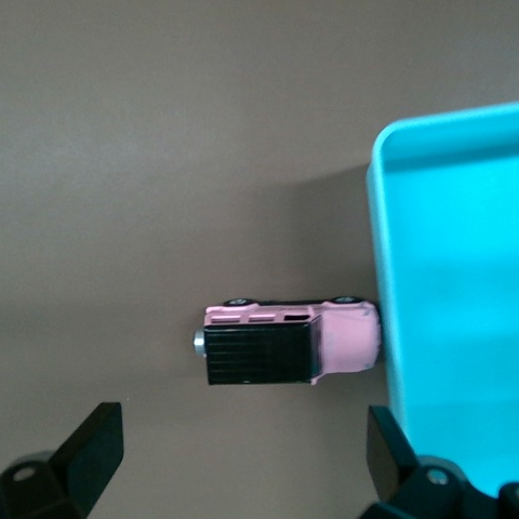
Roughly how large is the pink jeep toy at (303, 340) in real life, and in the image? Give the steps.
True size ~ 13.0 cm
Edge pixels: (194, 342), (379, 339)
Size in the image = sqrt((379 - 194)**2 + (342 - 339)**2) = 185 px
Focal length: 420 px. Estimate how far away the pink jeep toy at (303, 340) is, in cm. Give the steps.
Depth = focal length * true size / size in the image = 420 * 13.0 / 185 = 29.5 cm
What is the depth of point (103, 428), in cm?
13.3
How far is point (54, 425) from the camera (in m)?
0.352
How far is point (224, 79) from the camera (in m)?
0.305
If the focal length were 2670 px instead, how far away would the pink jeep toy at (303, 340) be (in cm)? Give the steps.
Depth = focal length * true size / size in the image = 2670 * 13.0 / 185 = 187.6 cm
